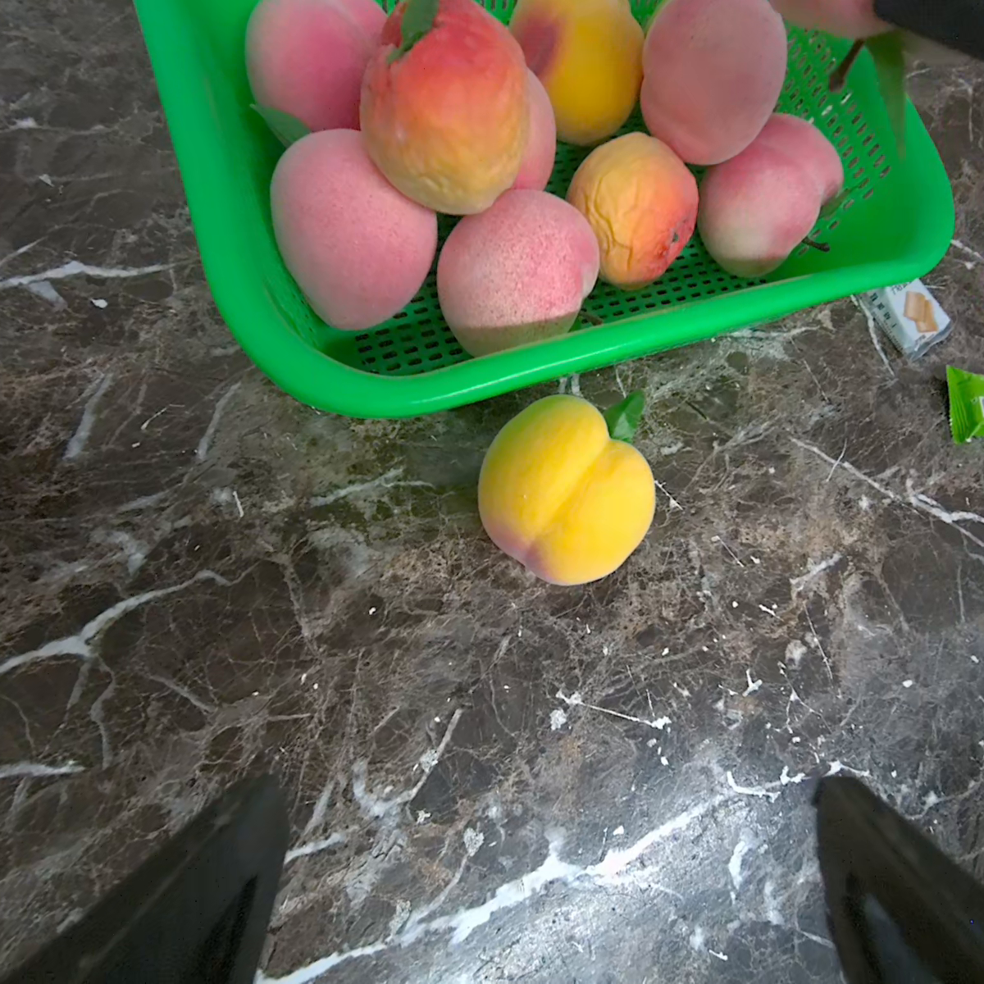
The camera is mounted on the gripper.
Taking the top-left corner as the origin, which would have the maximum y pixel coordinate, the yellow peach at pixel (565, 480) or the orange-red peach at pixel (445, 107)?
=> The yellow peach
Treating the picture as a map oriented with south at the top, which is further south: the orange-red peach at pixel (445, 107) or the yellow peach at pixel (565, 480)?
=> The orange-red peach
